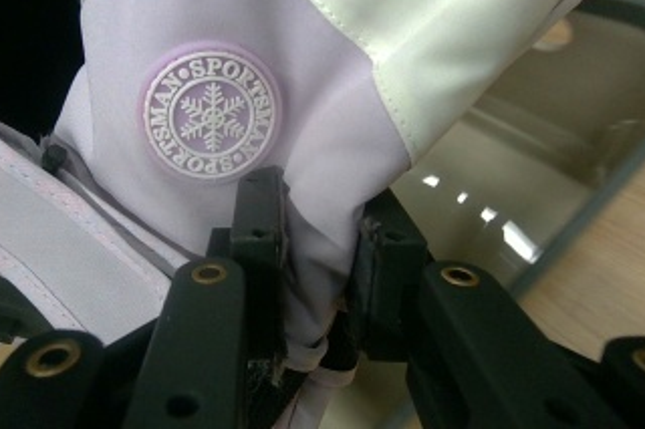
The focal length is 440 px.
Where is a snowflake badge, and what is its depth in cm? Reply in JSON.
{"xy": [210, 99], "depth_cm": 8.4}
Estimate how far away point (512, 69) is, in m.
0.236
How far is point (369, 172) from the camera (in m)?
0.077
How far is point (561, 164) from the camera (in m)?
0.233
